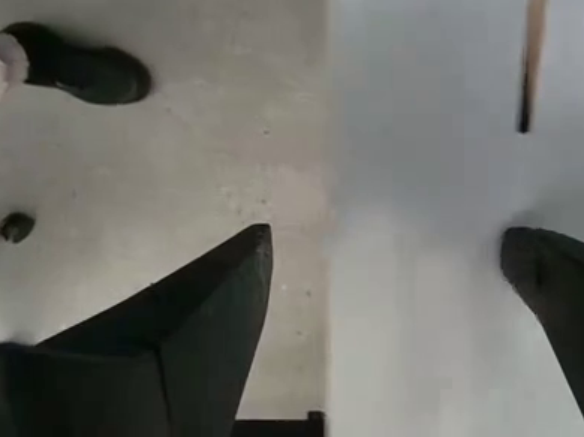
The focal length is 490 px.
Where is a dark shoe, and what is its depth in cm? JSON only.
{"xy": [101, 75], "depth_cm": 89.0}
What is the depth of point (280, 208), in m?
1.004
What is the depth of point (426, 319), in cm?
12.8
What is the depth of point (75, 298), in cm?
113.0
